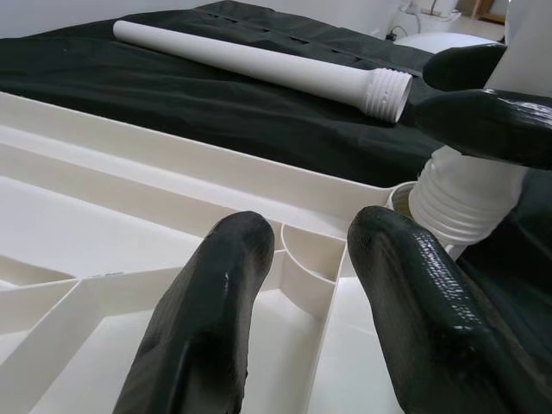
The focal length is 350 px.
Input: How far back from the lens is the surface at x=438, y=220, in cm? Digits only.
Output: 17.6
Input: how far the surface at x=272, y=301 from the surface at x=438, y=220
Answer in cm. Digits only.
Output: 9.2
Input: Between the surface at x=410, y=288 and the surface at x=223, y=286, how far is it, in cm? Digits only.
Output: 3.4
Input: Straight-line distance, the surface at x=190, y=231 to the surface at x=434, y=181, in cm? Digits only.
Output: 14.1
